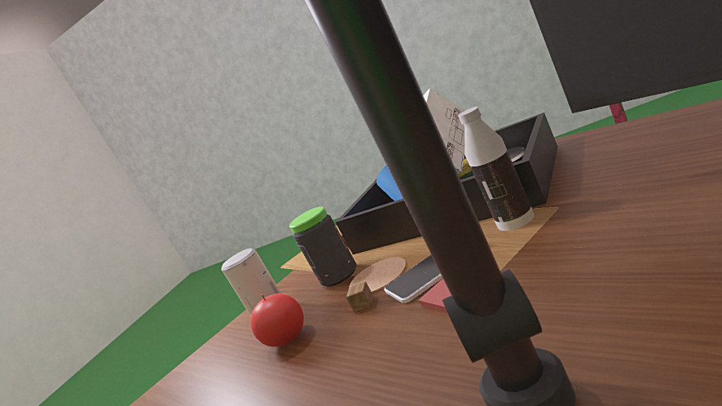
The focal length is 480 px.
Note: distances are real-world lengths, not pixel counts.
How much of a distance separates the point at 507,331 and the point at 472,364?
0.149 m

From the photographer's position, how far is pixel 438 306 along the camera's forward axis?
1.976ft

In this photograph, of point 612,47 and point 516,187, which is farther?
point 516,187

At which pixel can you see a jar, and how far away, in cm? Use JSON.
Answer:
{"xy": [323, 246], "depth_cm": 82.1}

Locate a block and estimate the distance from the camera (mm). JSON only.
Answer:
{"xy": [359, 297], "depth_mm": 704}

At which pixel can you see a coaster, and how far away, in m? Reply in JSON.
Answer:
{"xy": [380, 273], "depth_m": 0.788}

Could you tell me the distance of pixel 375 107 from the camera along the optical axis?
293mm

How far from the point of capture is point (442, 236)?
0.327 m

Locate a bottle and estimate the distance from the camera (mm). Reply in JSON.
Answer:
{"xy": [495, 173], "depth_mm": 688}

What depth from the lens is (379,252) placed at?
0.889 meters

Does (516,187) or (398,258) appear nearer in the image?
(516,187)

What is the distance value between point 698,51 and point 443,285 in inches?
15.31

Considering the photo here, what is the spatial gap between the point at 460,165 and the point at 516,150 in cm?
14.9

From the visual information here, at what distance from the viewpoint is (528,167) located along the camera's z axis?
72.8 centimetres

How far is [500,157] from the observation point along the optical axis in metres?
0.684

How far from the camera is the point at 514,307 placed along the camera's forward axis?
35.2cm

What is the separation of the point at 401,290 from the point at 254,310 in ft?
0.725

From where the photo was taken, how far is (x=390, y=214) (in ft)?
2.844

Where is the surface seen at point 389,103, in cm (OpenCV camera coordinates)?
(1.8, -6.0, 29.0)

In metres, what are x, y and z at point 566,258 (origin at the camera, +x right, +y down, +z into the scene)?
(0.249, 0.066, 0.579)

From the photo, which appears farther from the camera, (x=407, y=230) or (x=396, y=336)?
(x=407, y=230)
